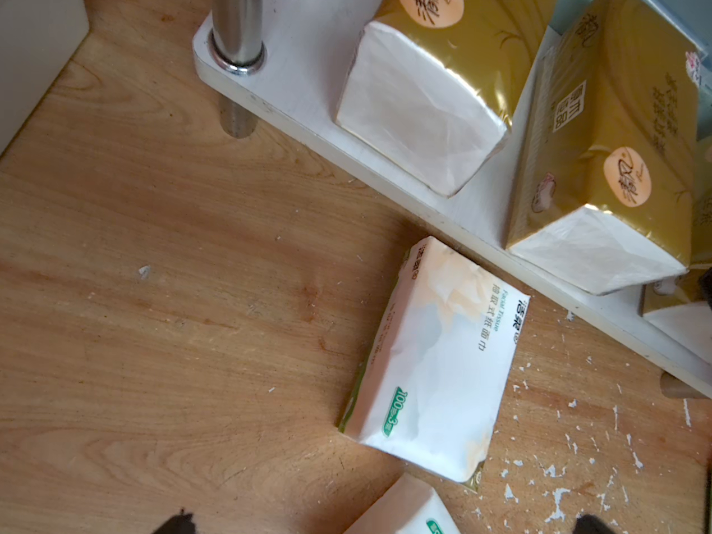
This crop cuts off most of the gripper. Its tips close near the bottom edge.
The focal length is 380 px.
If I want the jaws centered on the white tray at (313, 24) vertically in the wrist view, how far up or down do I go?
13.4 cm up.

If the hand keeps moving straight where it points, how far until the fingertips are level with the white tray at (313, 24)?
22.0 cm.

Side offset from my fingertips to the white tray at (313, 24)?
3.9 cm to the left.

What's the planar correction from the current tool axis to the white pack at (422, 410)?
2.7 cm to the right, 6.1 cm down.

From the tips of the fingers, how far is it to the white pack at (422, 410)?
13.5 cm.

